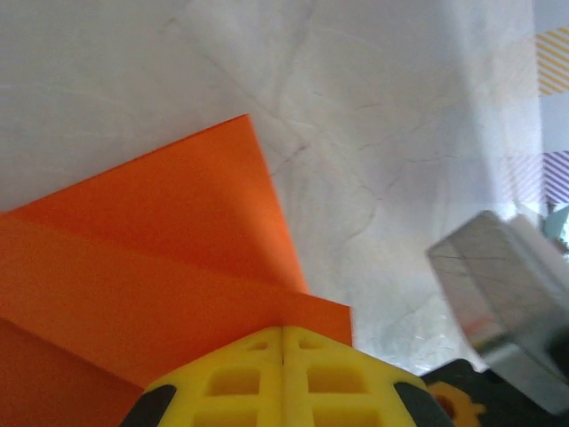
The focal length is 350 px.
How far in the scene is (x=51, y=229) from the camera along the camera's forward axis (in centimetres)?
6.6

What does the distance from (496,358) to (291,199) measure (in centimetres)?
7.4

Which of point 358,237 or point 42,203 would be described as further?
point 358,237

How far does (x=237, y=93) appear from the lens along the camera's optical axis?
10.6cm

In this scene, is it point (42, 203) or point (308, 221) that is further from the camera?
point (308, 221)

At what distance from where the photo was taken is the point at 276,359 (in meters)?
0.072

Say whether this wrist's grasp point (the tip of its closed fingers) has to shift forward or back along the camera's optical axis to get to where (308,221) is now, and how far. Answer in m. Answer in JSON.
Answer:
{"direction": "forward", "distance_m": 0.037}

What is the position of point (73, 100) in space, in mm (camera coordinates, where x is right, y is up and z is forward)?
(-44, 25, 74)

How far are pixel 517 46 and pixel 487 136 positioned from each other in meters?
0.155

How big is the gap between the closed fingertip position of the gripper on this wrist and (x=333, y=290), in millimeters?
53

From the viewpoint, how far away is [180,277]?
3.07 inches

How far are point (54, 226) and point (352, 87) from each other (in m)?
0.125

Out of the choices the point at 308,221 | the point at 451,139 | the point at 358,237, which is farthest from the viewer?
the point at 451,139

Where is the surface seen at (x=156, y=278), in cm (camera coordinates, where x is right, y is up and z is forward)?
(-2.7, -1.4, 7.5)

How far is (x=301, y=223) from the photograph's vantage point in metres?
0.127

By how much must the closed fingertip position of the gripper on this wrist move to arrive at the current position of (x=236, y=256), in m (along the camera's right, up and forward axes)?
(-0.013, 0.024, 0.003)

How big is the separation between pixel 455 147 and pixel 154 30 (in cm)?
21.4

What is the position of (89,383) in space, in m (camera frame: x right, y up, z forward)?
(-0.039, -0.034, 0.070)

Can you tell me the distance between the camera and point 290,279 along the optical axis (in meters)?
0.114

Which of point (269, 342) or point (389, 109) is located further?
point (389, 109)

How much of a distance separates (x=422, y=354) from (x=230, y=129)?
0.581ft

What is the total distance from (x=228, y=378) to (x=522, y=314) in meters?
0.066

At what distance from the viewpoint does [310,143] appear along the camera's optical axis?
0.426 ft

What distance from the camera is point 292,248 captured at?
11.6 cm

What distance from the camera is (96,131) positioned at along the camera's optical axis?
7.8 centimetres

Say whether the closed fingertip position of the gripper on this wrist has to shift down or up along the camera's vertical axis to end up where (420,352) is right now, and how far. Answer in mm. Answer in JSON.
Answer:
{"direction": "down", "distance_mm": 45}

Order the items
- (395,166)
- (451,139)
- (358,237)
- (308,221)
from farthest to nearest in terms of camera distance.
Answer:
(451,139)
(395,166)
(358,237)
(308,221)
